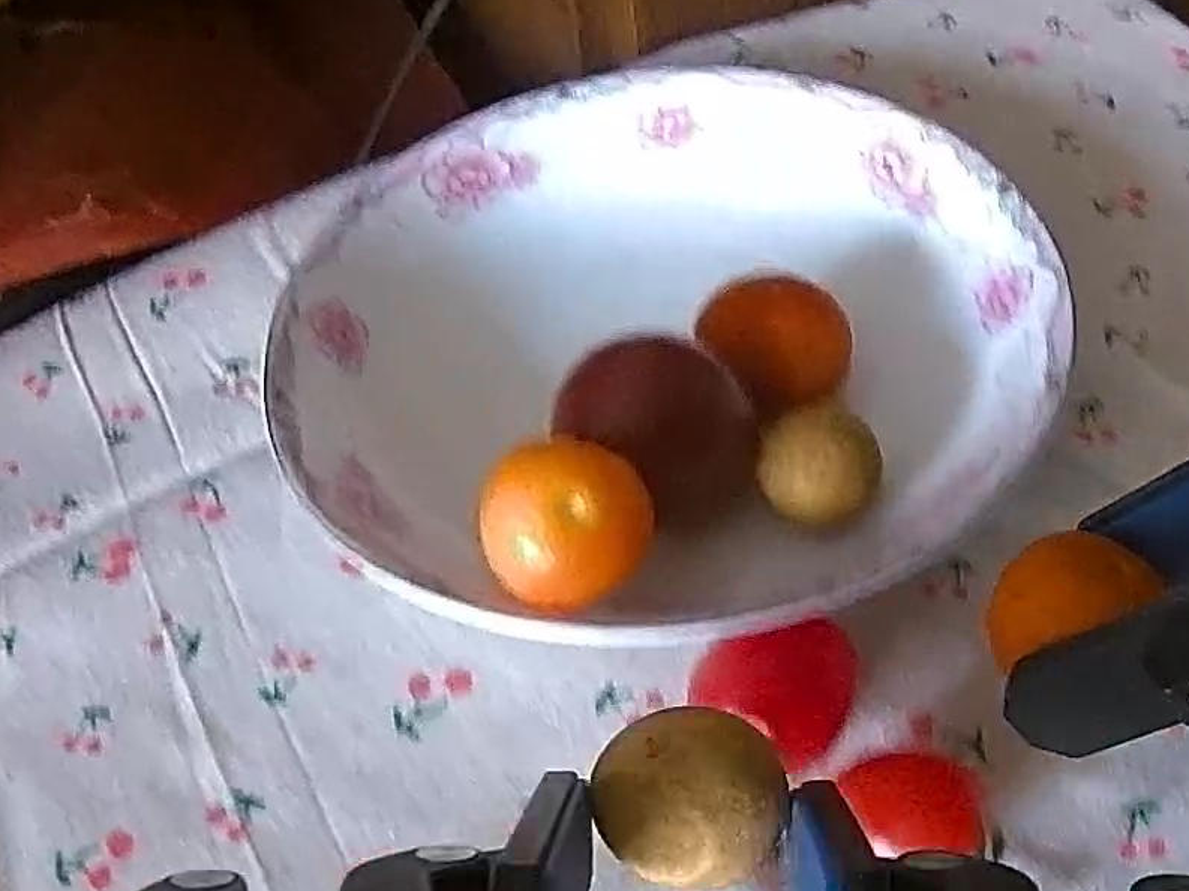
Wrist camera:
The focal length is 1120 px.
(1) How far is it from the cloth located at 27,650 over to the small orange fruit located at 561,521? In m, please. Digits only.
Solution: 0.145
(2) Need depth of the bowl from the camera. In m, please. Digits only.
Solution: 0.294
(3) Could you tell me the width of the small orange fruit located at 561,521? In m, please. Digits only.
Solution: 0.030
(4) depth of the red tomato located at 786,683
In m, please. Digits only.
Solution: 0.195
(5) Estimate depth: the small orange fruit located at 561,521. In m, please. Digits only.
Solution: 0.184
